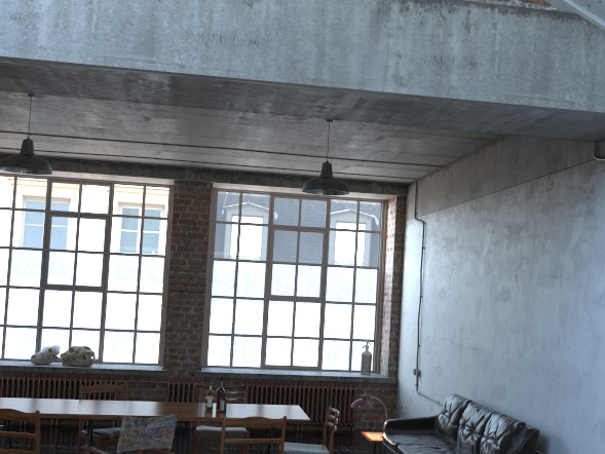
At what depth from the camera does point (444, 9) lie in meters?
6.01

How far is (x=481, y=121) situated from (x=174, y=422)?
3649 mm

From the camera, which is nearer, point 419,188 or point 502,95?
point 502,95

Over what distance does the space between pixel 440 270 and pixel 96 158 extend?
5.34 meters

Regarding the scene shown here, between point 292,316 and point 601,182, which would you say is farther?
point 292,316

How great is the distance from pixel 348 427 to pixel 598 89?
29.8 ft

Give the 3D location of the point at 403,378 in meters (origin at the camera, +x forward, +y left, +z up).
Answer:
(13.80, -1.54, -2.32)

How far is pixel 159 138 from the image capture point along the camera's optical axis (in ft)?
37.4

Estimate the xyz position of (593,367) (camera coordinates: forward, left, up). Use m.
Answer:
(7.04, -2.30, -1.11)

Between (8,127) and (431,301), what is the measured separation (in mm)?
5813

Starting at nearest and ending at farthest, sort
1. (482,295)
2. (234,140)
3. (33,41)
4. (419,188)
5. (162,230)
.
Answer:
(33,41)
(482,295)
(234,140)
(419,188)
(162,230)

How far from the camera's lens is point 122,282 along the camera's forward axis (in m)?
14.7

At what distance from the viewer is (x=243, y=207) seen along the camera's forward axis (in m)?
14.9

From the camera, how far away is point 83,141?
39.5 feet

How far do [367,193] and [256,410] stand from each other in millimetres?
5854

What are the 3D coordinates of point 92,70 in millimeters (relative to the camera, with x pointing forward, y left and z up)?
(5894, 1310, 984)

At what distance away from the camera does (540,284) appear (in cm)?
830

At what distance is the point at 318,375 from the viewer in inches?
553

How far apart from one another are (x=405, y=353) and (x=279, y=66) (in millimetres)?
8608

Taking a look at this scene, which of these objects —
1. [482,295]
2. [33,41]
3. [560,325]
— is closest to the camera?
[33,41]

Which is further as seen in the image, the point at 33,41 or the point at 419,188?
the point at 419,188

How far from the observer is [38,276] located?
1453 centimetres

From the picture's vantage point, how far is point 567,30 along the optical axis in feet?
20.0
